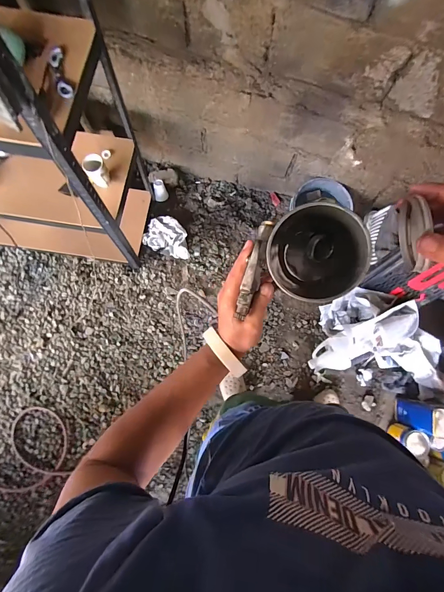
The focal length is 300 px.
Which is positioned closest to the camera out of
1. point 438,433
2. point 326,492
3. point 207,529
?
point 207,529

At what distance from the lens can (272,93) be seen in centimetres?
106.7

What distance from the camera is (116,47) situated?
1077 millimetres

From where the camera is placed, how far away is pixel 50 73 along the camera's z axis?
28.60 inches

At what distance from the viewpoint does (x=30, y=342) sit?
1468 millimetres

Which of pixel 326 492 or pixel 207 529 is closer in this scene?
pixel 207 529

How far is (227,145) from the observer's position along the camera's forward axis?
4.391 ft

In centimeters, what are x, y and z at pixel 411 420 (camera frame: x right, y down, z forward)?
(81.0, 53.0, 126.6)

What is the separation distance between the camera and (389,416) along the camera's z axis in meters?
1.336

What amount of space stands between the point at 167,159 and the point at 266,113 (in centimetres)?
69.3

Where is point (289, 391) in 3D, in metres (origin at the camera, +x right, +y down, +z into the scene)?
(0.324, 0.457, 1.428)

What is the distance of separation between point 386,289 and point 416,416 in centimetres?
55.5

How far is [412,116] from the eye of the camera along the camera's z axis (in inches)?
38.81

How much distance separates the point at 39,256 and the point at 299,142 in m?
1.354

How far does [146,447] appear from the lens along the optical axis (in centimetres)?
37.7

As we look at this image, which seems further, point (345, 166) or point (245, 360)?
point (245, 360)

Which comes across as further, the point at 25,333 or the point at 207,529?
the point at 25,333

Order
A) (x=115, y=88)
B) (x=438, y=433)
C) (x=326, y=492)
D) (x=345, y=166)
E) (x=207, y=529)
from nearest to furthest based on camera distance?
1. (x=207, y=529)
2. (x=326, y=492)
3. (x=115, y=88)
4. (x=438, y=433)
5. (x=345, y=166)

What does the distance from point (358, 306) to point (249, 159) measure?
0.855m

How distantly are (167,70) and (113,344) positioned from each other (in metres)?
1.190

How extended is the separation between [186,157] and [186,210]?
0.883ft

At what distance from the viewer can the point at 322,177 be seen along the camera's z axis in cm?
134.5

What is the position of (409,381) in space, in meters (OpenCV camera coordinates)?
(0.836, 0.380, 1.321)
